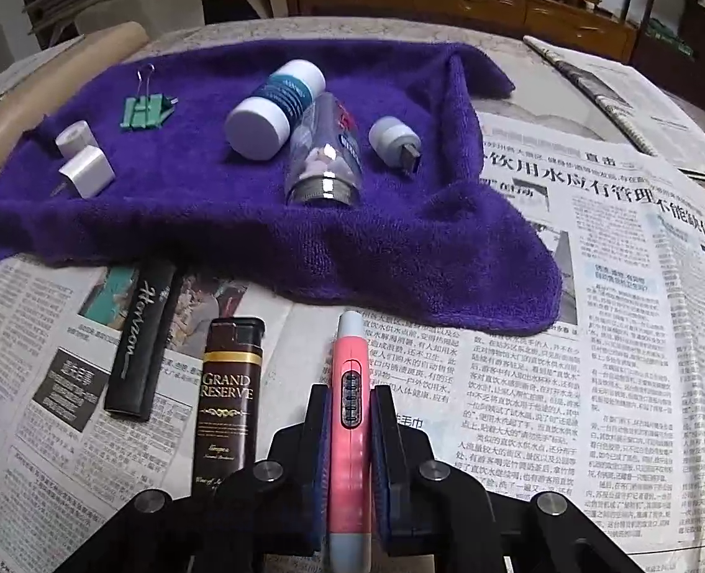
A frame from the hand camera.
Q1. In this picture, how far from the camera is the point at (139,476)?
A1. 11.6 cm

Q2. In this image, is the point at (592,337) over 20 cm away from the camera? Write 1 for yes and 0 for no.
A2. 0

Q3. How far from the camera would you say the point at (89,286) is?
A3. 16.9 cm

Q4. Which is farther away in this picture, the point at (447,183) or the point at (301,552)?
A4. The point at (447,183)

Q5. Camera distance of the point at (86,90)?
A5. 26.3 cm

